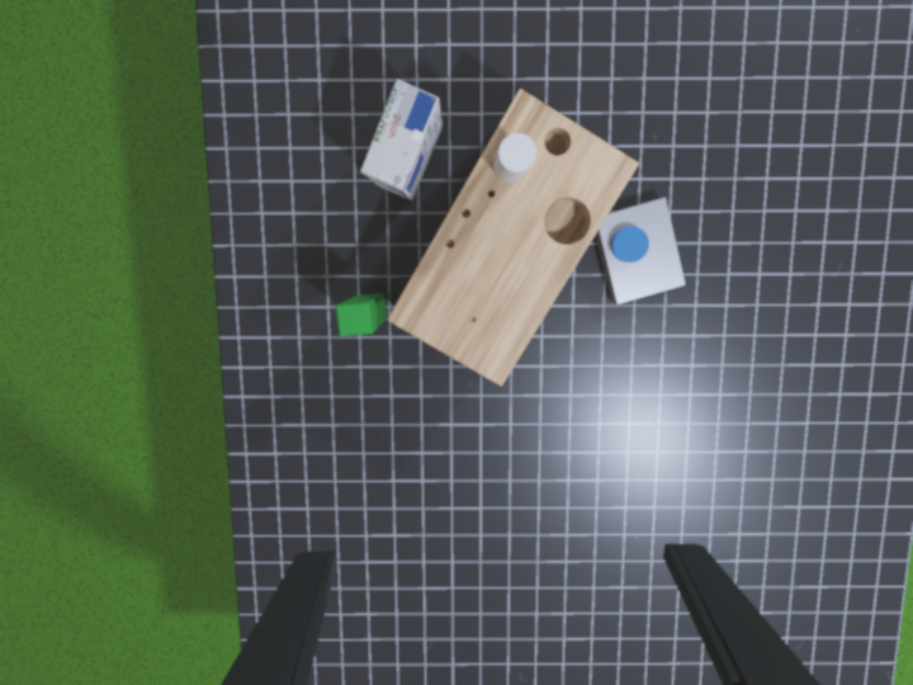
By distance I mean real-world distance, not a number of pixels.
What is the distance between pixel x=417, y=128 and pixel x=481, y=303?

4.7 inches

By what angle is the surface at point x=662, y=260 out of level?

0°

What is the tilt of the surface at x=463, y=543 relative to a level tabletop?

0°

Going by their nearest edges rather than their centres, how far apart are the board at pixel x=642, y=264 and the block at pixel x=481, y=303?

0.2 inches

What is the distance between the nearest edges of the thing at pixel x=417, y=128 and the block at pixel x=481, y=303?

1.3 inches

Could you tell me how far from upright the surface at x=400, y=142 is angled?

90°

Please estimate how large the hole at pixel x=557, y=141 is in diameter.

0.7 inches

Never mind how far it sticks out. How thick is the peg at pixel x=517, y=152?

0.8 inches

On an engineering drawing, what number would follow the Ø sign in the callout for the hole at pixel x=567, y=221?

1.2 inches

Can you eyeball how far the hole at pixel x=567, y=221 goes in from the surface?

0.7 inches

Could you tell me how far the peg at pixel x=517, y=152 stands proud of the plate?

1.9 inches

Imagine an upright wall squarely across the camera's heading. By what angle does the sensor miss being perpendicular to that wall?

9°

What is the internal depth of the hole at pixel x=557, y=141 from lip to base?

0.8 inches

